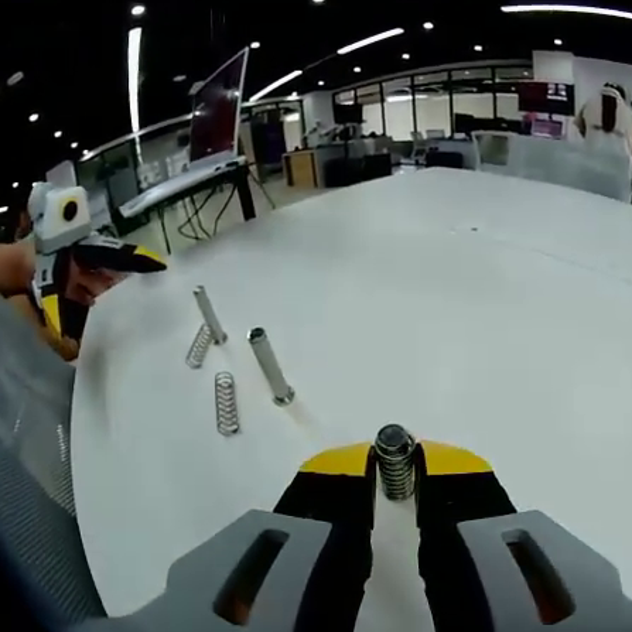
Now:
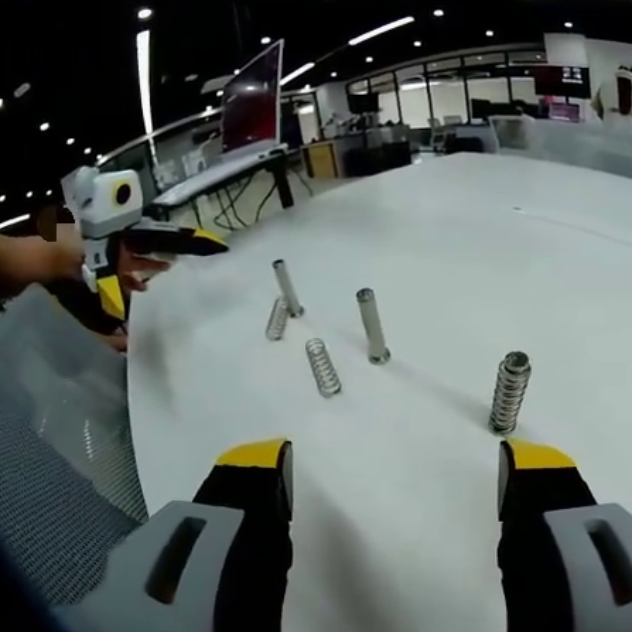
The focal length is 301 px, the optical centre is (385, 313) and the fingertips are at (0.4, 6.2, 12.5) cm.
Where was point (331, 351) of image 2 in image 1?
[239, 386]
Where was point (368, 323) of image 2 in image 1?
[264, 363]
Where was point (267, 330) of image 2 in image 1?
[188, 357]
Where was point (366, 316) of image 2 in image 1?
[262, 356]
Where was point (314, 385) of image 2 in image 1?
[215, 423]
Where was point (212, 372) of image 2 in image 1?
[138, 397]
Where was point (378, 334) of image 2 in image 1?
[277, 374]
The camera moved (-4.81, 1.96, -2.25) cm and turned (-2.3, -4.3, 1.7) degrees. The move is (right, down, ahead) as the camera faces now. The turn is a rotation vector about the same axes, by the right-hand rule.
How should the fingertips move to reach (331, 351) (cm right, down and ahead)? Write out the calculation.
Match in image 1: (239, 386)
Lens distortion: too large to triangulate
Estimated depth ≈ 23.9 cm
Right of the camera = (x - centre x) * depth / focal length = (331 - 385) * 23.9 / 301 = -4.3 cm
Down from the camera = (y - centre y) * depth / focal length = (351 - 313) * 23.9 / 301 = 3.0 cm
Offset = (right, down, depth) - fingertips = (-4.3, 3.0, 23.9) - (0.4, 6.2, 12.5) = (-4.7, -3.2, 11.4) cm
Between the fingers? no
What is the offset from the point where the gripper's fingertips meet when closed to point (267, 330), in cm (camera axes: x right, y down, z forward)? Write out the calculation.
Match in image 1: (188, 357)
Lens distortion: too large to triangulate
Estimated depth ≈ 26.1 cm
Right of the camera ≈ -10.8 cm
Down from the camera ≈ 1.6 cm
Offset = (right, down, depth) - fingertips = (-10.8, 1.6, 26.1) - (0.4, 6.2, 12.5) = (-11.2, -4.6, 13.6) cm
Between the fingers? no
